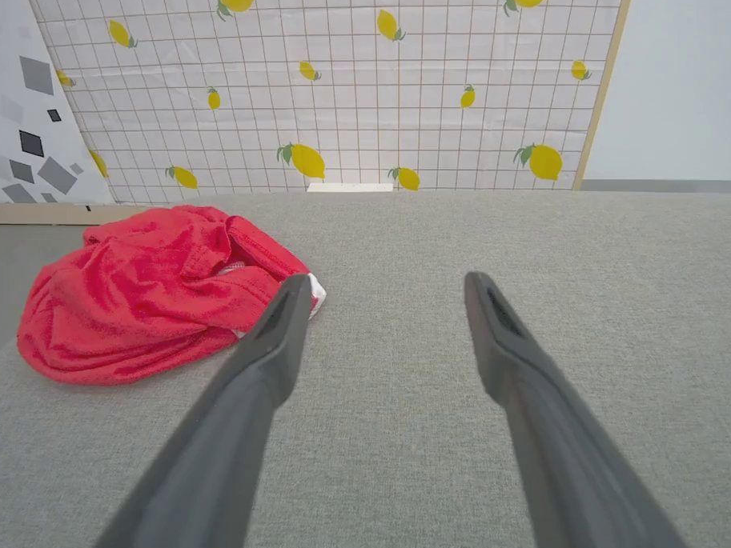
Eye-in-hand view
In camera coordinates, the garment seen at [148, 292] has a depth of 0.278 m.
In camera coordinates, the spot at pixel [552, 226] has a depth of 0.395 m.
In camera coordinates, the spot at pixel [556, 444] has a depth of 0.068 m.
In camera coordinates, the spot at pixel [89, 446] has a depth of 0.242 m.
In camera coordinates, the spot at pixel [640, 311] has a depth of 0.293 m.
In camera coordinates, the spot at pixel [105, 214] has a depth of 1.122 m.
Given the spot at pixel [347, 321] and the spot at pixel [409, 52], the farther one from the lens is the spot at pixel [409, 52].
